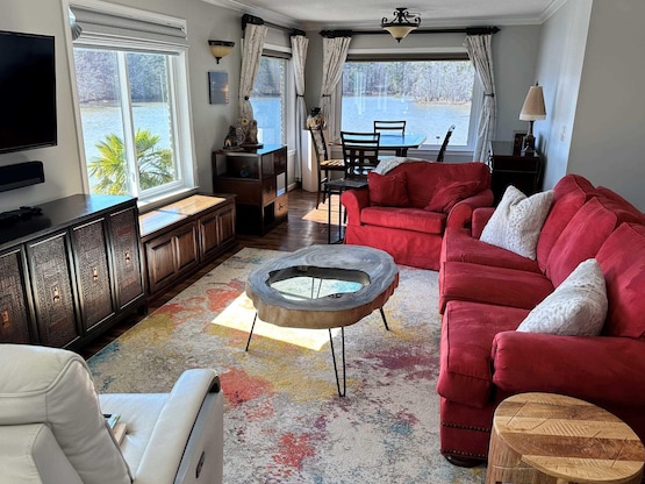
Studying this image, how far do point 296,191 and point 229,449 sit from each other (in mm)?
5900

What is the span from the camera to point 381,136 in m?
7.34

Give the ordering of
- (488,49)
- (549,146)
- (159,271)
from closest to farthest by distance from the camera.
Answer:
1. (159,271)
2. (549,146)
3. (488,49)

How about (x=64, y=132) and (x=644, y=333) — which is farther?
(x=64, y=132)

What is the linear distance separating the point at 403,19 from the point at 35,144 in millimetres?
4373

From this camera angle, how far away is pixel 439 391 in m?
2.10

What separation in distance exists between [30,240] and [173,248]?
1492mm

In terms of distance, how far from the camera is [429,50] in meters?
7.46

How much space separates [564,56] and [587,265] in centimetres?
359

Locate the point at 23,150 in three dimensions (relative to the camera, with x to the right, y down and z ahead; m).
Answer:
(-1.79, -0.55, 2.92)

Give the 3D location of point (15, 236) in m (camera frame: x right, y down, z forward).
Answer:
(-1.57, -0.03, 2.50)

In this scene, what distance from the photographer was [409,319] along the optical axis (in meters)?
3.54

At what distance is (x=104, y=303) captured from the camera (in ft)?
10.4

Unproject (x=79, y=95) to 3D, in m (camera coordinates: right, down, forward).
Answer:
(-1.75, -1.05, 3.53)

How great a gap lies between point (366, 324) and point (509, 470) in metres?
1.89

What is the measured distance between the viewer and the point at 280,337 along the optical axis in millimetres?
3247

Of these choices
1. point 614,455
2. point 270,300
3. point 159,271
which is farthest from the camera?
point 159,271

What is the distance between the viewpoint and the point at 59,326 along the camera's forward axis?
2.81m

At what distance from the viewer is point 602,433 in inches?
64.1

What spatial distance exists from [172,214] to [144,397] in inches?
106

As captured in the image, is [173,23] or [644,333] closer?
[644,333]

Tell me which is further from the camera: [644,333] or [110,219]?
[110,219]

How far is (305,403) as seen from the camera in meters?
2.59
